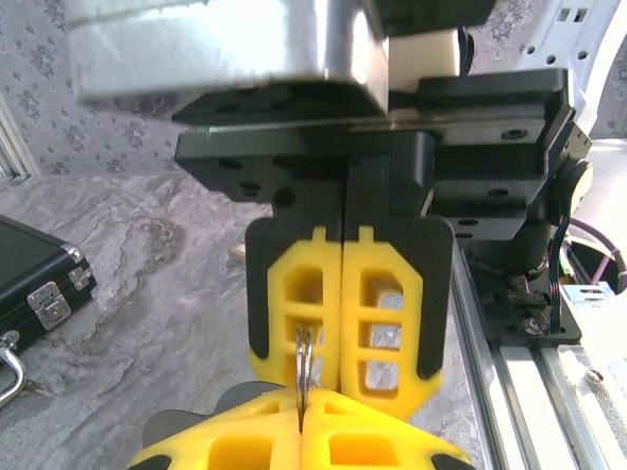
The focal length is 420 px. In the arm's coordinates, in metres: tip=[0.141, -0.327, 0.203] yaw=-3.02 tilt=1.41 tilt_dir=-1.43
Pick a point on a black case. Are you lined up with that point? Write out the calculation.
Black case: pixel (4, 265)
Where the gripper would land if lowered straight down: (298, 412)
Error right in the image ≈ -0.279 m
Error up in the image ≈ 0.243 m
Image right, in the arm's axes = (cos(yaw), sin(yaw)) = (cos(-3.02), sin(-3.02)) = (-0.993, -0.121)
Image up, in the arm's axes = (-sin(yaw), cos(yaw)) = (0.121, -0.993)
Move = error right * image right + error up * image up = -0.279 * (-0.993, -0.121) + 0.243 * (0.121, -0.993) = (0.306, -0.208) m
Goal = tip + move = (0.141, -0.327) + (0.306, -0.208) = (0.447, -0.535) m
Length of the move = sqrt(0.306^2 + (-0.208)^2) = 0.370 m
Lined up (within 0.02 m)? 0.370 >= 0.02, so no
